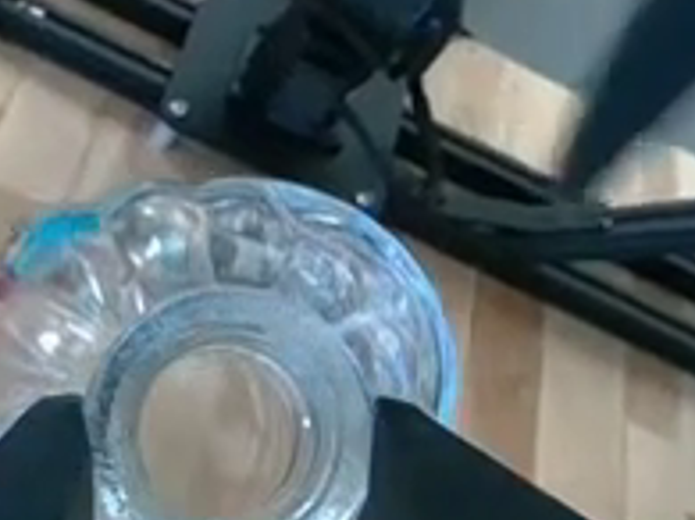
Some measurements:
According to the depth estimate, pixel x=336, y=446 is 105 mm from the camera.
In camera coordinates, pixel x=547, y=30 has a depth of 2491 mm.
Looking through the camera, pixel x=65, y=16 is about 590 mm away.
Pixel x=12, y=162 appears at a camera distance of 538 mm.
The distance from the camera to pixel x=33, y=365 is 119 mm.
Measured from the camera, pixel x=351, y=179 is 606 mm away.
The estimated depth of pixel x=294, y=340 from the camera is 112 mm.
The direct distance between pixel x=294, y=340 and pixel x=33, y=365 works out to 29 mm.
